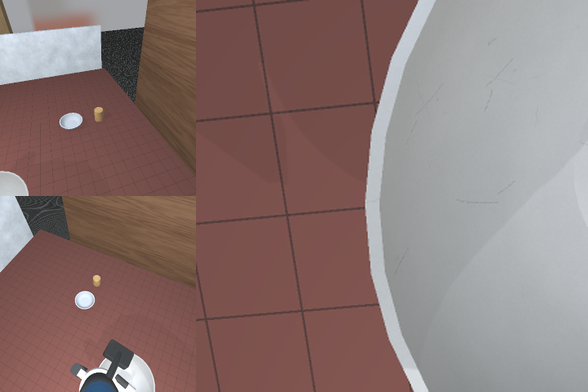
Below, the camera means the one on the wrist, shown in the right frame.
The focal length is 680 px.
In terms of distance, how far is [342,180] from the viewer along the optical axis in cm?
21.1

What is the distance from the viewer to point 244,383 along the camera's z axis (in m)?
0.229

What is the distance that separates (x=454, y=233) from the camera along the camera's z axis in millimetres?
177

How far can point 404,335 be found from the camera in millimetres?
149

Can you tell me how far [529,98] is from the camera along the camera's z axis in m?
0.187
